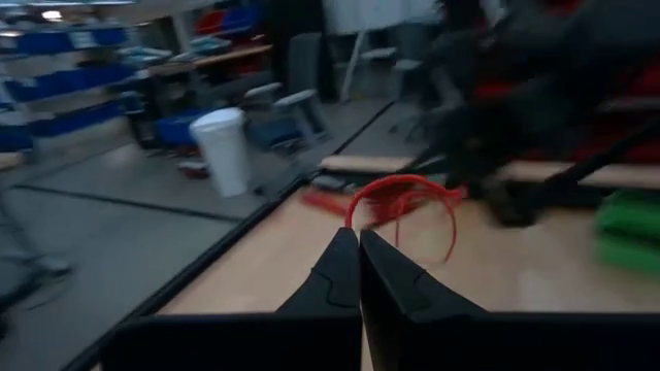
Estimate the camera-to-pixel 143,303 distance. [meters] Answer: 0.50 m.
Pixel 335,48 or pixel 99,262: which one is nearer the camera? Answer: Pixel 99,262.
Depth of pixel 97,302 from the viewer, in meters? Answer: 1.77 m.
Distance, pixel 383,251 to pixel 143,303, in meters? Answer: 0.53 m.
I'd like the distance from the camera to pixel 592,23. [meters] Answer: 0.25 m.
